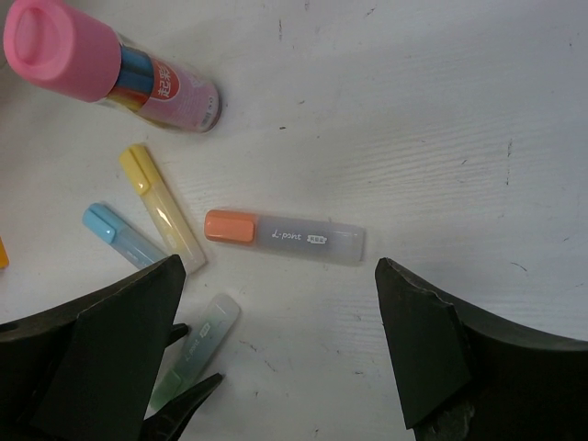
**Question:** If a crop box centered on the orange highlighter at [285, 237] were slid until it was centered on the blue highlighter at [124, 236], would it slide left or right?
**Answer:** left

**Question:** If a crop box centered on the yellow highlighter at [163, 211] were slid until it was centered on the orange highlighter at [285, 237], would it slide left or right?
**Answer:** right

